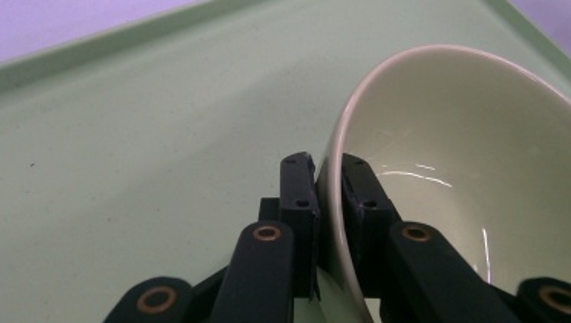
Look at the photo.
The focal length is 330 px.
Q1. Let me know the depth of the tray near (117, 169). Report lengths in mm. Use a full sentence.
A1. Relative to the camera, the tray near (117, 169) sits at a depth of 123 mm.

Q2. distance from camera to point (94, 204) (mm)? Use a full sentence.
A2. Along the camera's viewing axis, point (94, 204) is 116 mm out.

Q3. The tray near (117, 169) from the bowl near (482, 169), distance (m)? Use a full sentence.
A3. The Euclidean distance from the tray near (117, 169) to the bowl near (482, 169) measures 0.147 m.

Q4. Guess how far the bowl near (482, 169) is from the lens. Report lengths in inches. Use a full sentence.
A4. The depth of the bowl near (482, 169) is 5.5 in.

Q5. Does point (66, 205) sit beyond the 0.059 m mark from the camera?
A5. yes

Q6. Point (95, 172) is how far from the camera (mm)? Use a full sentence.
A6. The range from the camera to point (95, 172) is 120 mm.

